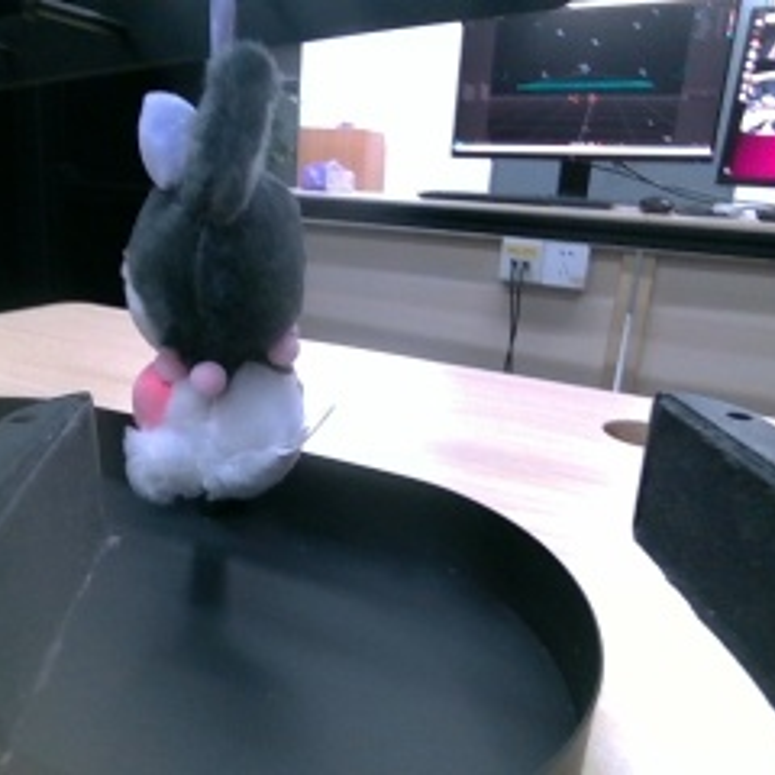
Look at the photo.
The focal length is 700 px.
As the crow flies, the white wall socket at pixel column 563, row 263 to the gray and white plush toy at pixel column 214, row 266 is 131.3 centimetres.
